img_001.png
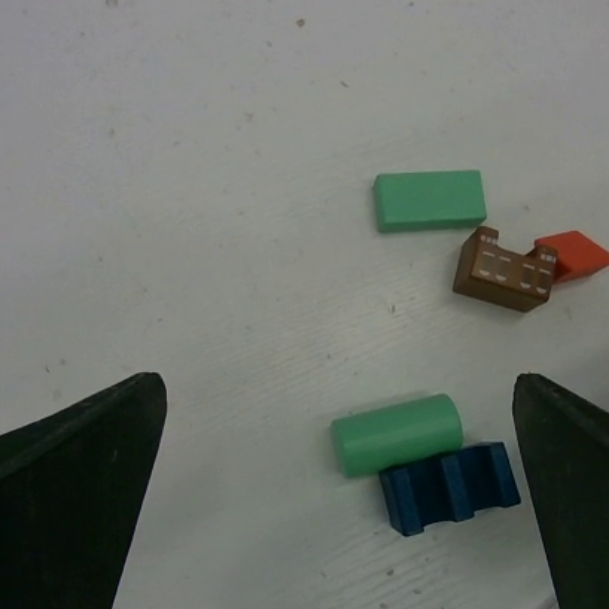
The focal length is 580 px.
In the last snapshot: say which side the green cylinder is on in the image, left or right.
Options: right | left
right
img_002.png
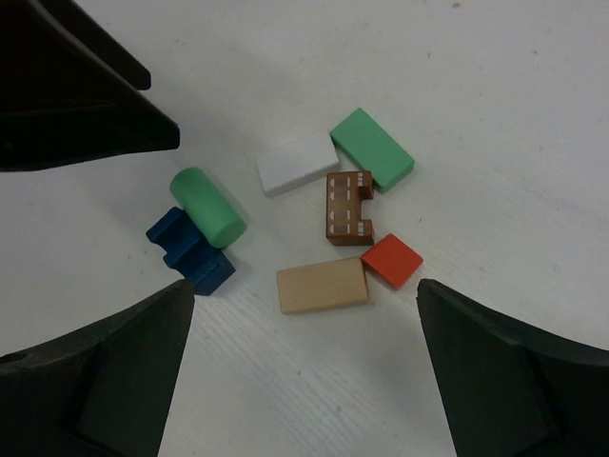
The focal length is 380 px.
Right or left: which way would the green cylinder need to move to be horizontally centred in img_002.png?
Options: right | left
right
